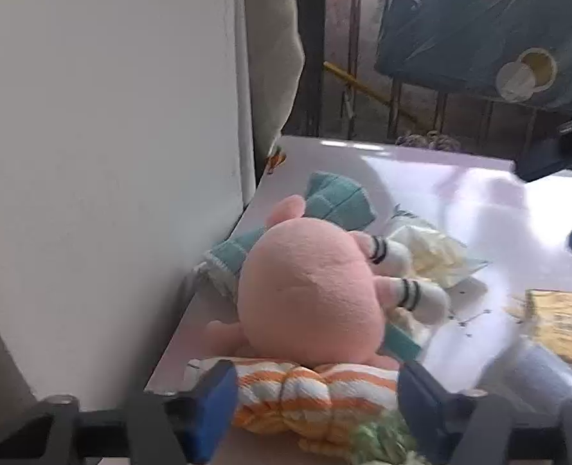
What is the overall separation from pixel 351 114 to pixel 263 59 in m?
1.130

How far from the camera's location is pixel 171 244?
1.136 ft

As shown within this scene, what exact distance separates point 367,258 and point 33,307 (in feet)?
0.654

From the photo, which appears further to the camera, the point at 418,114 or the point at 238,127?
the point at 418,114

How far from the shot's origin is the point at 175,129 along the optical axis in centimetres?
32.7

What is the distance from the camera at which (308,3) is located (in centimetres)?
75.1

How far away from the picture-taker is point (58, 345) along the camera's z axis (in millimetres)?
227

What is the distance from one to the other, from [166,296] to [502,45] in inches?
50.86

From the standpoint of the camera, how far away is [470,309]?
0.347 meters

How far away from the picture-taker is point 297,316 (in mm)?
269

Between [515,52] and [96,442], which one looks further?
[515,52]

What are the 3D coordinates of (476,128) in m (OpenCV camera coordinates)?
(0.620, -0.349, 1.476)

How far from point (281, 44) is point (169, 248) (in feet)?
0.839

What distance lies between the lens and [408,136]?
149.0cm

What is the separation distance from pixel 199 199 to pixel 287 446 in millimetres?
208

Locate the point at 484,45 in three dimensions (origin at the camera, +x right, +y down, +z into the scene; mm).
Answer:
(570, -555, 1256)

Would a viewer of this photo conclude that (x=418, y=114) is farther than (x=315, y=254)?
Yes

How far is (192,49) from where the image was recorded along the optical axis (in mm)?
331

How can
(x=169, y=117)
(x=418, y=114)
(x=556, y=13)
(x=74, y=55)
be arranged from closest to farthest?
(x=74, y=55), (x=169, y=117), (x=556, y=13), (x=418, y=114)

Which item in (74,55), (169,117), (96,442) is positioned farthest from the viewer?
(169,117)

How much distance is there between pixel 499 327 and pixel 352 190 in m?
0.160

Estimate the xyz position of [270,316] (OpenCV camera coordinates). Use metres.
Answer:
(-0.009, 0.049, 0.277)

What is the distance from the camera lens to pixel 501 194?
0.480m
